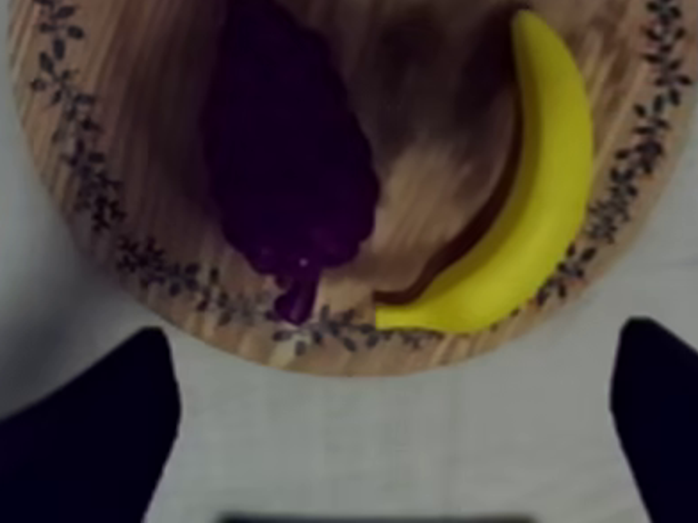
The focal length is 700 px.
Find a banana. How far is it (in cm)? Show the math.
Position in the image: (497, 274)
Edges: (447, 331), (574, 62)
Size in pixels = sqrt((574 - 447)**2 + (331 - 62)**2) = 297 px
Actual size ~ 12.4 cm
Distance = focal length * actual size / size in pixels = 700 * 12.4 / 297 = 29.2 cm
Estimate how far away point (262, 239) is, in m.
0.244
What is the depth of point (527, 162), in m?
0.282
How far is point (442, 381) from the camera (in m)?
0.332
